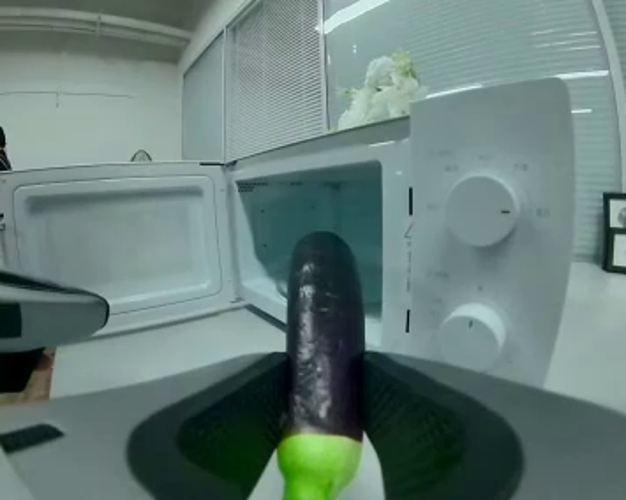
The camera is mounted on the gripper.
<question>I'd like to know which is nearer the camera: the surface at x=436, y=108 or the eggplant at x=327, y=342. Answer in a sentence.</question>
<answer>The surface at x=436, y=108 and the eggplant at x=327, y=342 differ in depth, and the closer of them is the eggplant at x=327, y=342.</answer>
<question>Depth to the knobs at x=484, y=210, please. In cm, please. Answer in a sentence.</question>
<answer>Judging by eye, the knobs at x=484, y=210 are 12.0 cm from the camera.</answer>
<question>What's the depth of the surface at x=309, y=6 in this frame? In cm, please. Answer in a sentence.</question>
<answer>Judging by eye, the surface at x=309, y=6 is 107.7 cm from the camera.</answer>
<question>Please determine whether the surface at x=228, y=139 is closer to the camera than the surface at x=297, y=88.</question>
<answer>Nope</answer>
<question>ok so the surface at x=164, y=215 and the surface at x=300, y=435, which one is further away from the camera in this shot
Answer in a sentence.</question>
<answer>Of the surface at x=164, y=215 and the surface at x=300, y=435, the one sitting further away is the surface at x=164, y=215.</answer>
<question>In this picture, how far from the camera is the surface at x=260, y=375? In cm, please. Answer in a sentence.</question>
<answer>From the lens, the surface at x=260, y=375 is about 8.6 cm away.</answer>
